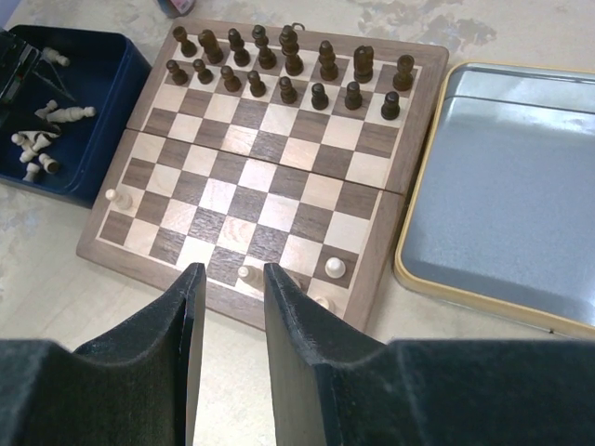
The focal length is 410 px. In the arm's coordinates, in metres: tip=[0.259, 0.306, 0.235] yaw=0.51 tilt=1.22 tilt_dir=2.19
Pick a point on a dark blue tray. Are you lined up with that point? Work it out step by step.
Dark blue tray: pixel (108, 53)
Where the gripper would land if lowered straight down: (313, 320)
Error right in the picture ≈ -0.217 m
Error up in the picture ≈ 0.311 m
Picture right, in the arm's axes = (cos(yaw), sin(yaw)) = (cos(0.51), sin(0.51)) = (0.873, 0.488)
Picture up, in the arm's axes = (-sin(yaw), cos(yaw)) = (-0.488, 0.873)
Move = error right * picture right + error up * picture up = -0.217 * (0.873, 0.488) + 0.311 * (-0.488, 0.873) = (-0.341, 0.166) m
New position = tip + move = (0.259, 0.306) + (-0.341, 0.166) = (-0.082, 0.472) m
Distance to move = sqrt((-0.341)^2 + 0.166^2) = 0.379 m
Lined up (within 0.02 m)? 0.379 >= 0.02, so no
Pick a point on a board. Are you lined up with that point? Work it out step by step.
Board: pixel (264, 180)
Where the gripper would land if lowered straight down: (313, 320)
Error right in the picture ≈ -0.033 m
Error up in the picture ≈ 0.124 m
Picture right, in the arm's axes = (cos(yaw), sin(yaw)) = (cos(0.51), sin(0.51)) = (0.873, 0.488)
Picture up, in the arm's axes = (-sin(yaw), cos(yaw)) = (-0.488, 0.873)
Move = error right * picture right + error up * picture up = -0.033 * (0.873, 0.488) + 0.124 * (-0.488, 0.873) = (-0.089, 0.092) m
New position = tip + move = (0.259, 0.306) + (-0.089, 0.092) = (0.170, 0.398) m
Distance to move = sqrt((-0.089)^2 + 0.092^2) = 0.128 m
Lined up (within 0.02 m)? 0.128 >= 0.02, so no
